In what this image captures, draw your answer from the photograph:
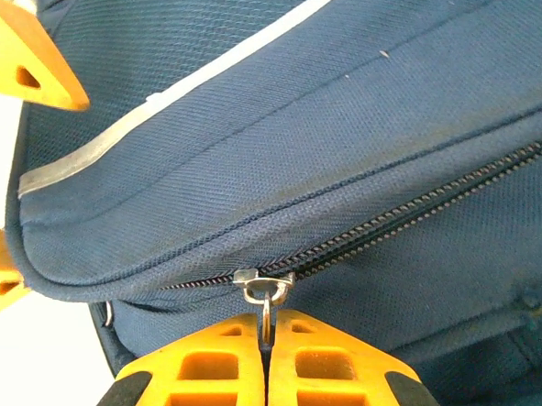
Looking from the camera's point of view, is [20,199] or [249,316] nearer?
[249,316]

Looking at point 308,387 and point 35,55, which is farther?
point 35,55

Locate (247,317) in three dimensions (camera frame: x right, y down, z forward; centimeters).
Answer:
(-0.6, 2.7, 8.6)

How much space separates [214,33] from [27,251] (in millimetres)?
88

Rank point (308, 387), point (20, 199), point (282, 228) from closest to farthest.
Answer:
point (308, 387) → point (282, 228) → point (20, 199)

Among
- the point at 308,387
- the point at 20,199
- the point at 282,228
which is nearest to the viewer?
the point at 308,387

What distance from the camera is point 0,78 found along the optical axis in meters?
0.095

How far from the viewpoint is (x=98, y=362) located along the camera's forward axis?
0.225m

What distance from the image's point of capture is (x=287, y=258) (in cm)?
9.1

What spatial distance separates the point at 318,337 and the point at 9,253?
0.328 ft

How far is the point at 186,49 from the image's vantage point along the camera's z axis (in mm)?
112

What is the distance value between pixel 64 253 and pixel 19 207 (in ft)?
0.104

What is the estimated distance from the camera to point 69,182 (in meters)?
0.118

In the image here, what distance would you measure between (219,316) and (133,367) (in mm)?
44

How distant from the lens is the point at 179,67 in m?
0.112

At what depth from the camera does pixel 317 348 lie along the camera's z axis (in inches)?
2.84

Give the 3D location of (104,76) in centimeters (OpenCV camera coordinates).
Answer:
(-5.8, -4.4, 12.4)

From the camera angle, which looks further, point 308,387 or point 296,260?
point 296,260

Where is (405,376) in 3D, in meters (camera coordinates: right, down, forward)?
(0.023, 0.030, 0.063)

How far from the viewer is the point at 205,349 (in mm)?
72

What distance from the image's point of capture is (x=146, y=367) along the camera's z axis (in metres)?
0.065

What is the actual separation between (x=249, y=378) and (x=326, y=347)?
0.058ft

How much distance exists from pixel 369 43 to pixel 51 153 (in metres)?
0.110
